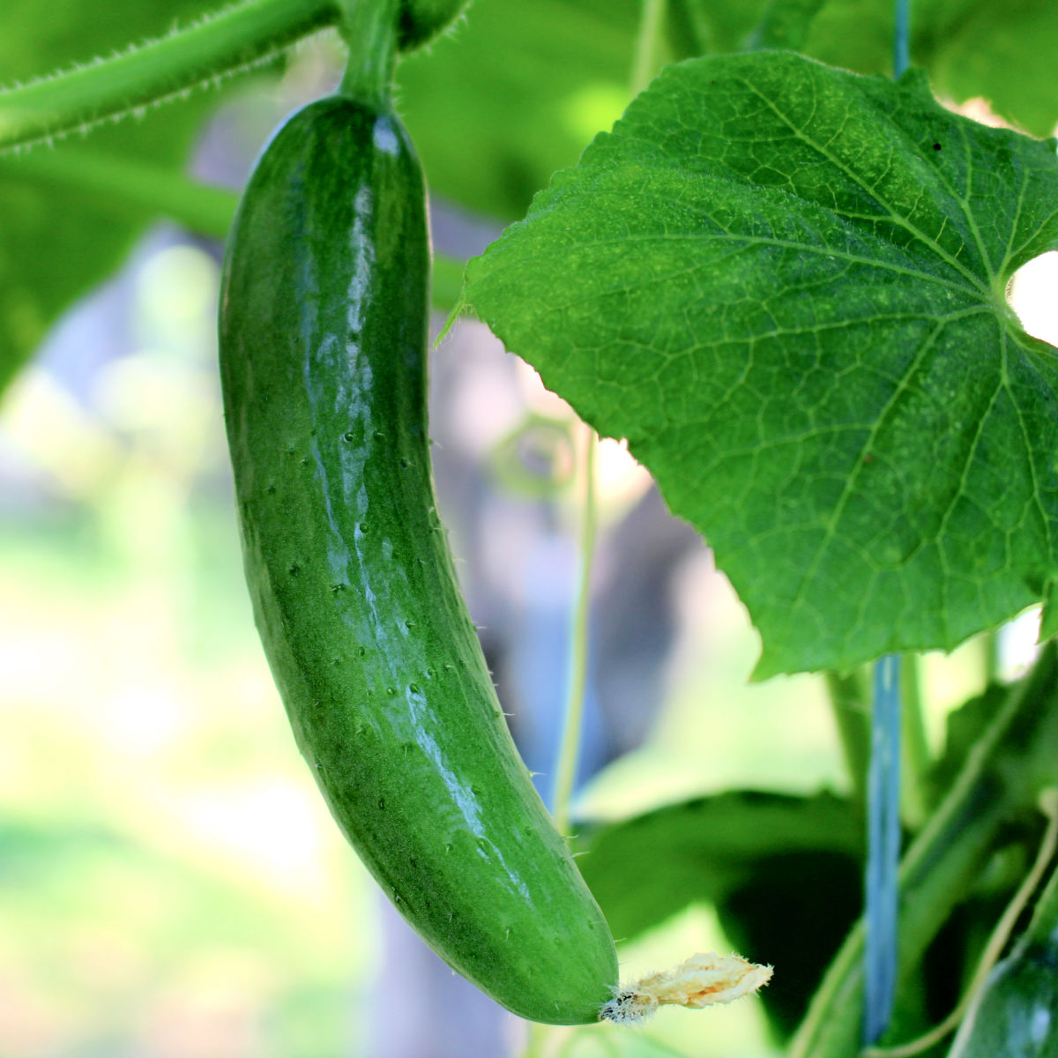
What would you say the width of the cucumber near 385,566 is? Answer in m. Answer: 0.035m
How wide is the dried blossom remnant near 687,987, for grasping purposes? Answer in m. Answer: 0.007m
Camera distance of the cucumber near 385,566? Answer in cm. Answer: 31.5cm
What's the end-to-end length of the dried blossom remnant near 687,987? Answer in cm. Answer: 2.7cm
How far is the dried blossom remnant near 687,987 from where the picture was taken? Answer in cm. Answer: 28.5cm
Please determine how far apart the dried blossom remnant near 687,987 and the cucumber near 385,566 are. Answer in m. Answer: 0.088m
